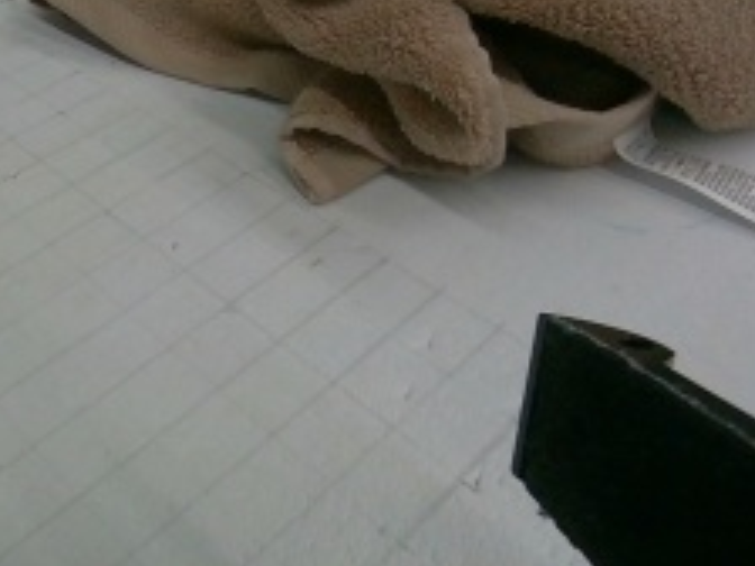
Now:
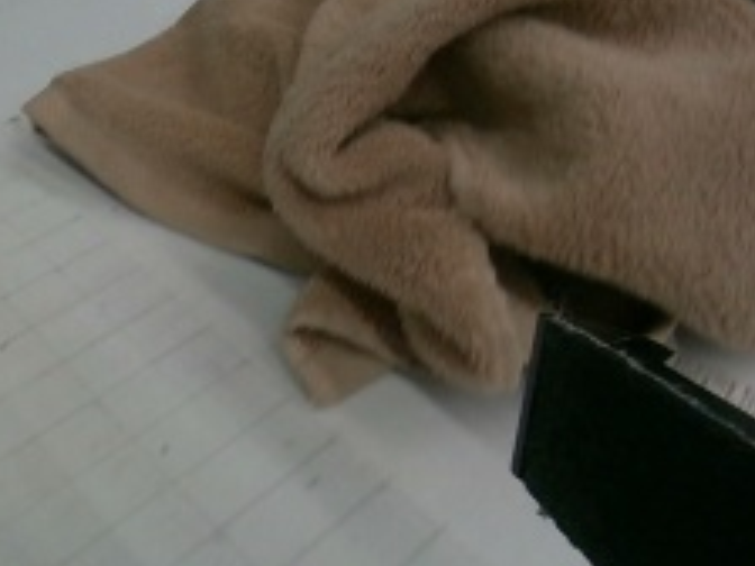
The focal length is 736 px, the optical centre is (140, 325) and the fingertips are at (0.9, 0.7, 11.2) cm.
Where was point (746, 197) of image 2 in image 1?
out of view
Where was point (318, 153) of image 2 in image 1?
out of view
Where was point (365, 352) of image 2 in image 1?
[360, 150]
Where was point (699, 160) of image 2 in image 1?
out of view
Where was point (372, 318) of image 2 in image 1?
[364, 118]
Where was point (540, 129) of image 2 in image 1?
out of view
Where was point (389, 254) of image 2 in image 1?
[377, 33]
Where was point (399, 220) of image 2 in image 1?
[385, 4]
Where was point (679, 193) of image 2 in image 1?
out of view
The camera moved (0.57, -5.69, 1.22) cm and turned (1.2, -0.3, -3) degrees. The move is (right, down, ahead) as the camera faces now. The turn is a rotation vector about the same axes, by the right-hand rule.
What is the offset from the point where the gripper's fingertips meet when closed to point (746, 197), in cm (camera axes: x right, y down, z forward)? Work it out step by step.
Same point in image 1: out of view, so can't triangulate
Depth ≈ 19.0 cm
Right of the camera ≈ 15.8 cm
Down from the camera ≈ -3.4 cm
Offset = (right, down, depth) - fingertips = (15.8, -3.4, 19.0) - (0.9, 0.7, 11.2) = (14.9, -4.1, 7.8) cm
Would closing now pinch that exact spot? no
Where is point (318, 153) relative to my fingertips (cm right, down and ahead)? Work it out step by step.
Same point in image 1: out of view, so can't triangulate
Depth ≈ 21.0 cm
Right of the camera = (x - centre x) × depth / focal length = (318 - 140) × 21.0 / 736 = 5.1 cm
Down from the camera = (y - centre y) × depth / focal length = (153 - 325) × 21.0 / 736 = -4.9 cm
Offset = (right, down, depth) - fingertips = (5.1, -4.9, 21.0) - (0.9, 0.7, 11.2) = (4.2, -5.6, 9.8) cm
Would closing now pinch that exact spot? no
